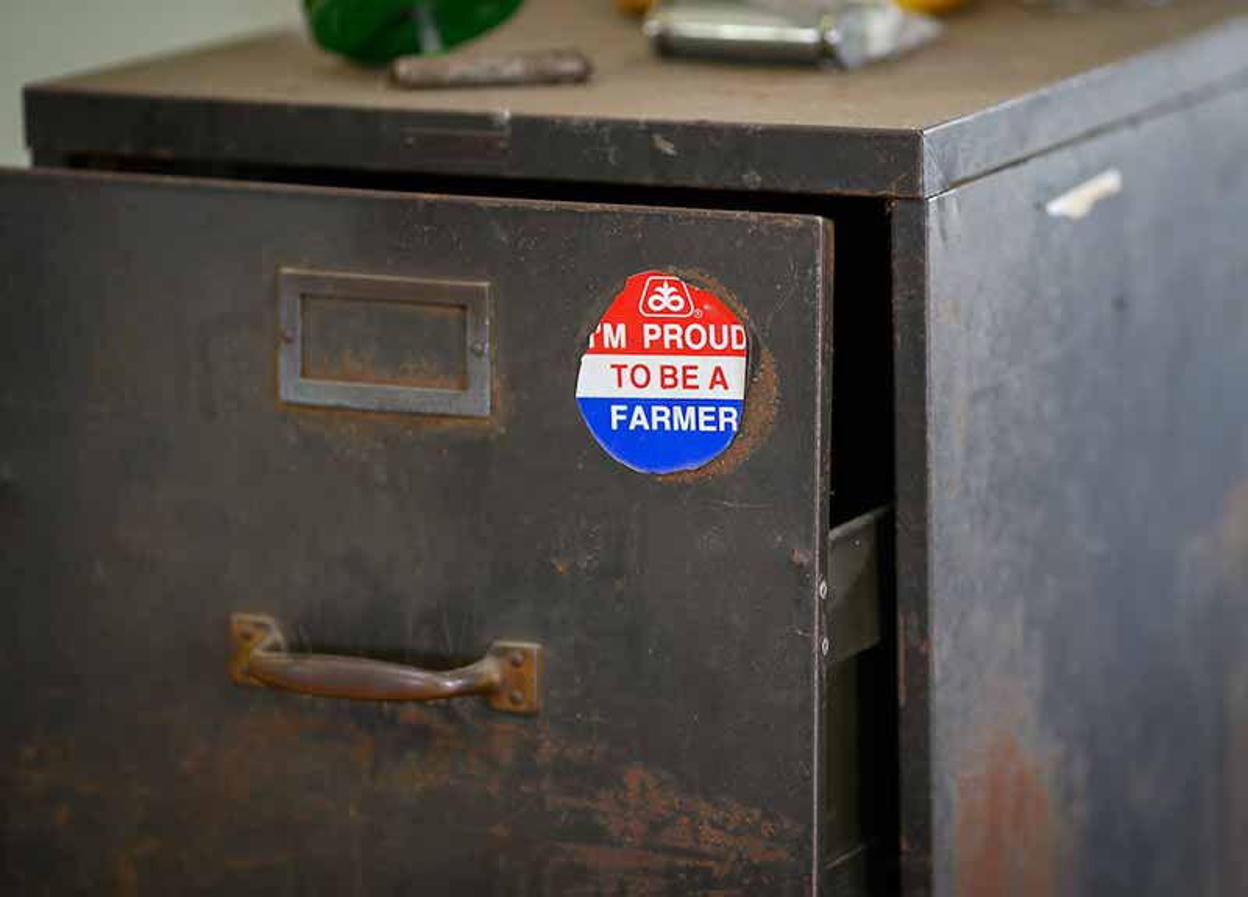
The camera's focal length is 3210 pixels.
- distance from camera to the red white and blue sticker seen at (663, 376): 4 ft.
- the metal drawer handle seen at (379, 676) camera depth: 4 ft.
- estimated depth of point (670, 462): 4 ft.
